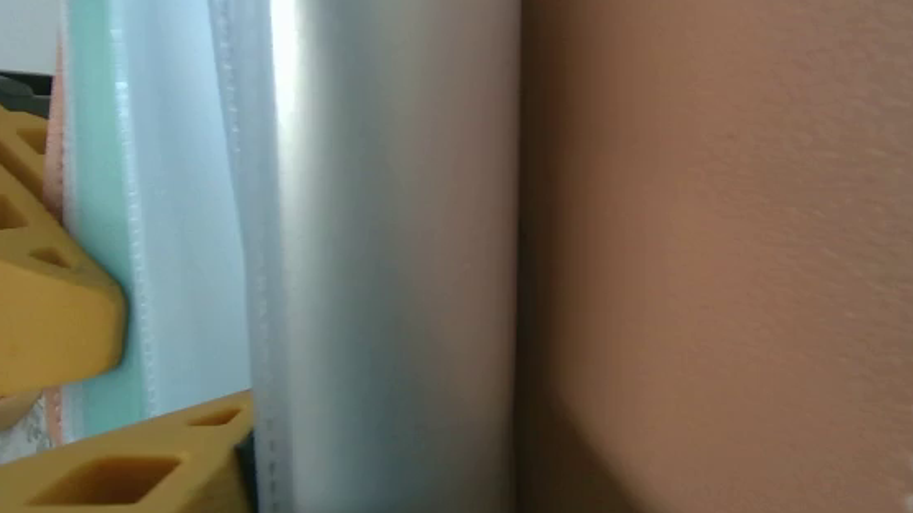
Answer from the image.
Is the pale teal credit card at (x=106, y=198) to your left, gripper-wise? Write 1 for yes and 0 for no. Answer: 1
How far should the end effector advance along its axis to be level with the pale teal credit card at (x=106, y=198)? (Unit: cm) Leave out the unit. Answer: 3
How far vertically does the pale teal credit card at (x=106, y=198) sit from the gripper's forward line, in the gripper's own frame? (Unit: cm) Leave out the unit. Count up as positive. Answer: 2
